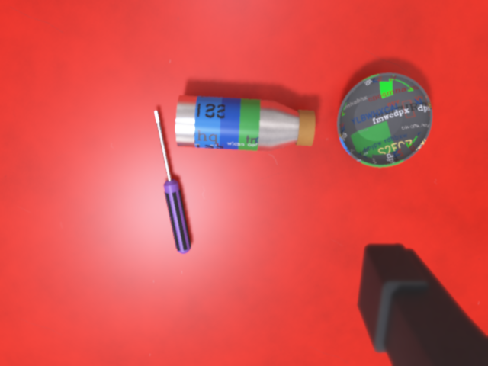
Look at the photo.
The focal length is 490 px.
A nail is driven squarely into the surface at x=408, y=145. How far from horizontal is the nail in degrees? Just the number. 37
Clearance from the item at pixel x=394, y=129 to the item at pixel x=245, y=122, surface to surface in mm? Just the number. 20
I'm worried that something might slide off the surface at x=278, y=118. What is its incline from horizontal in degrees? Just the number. 36
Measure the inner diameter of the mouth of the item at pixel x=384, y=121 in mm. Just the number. 76
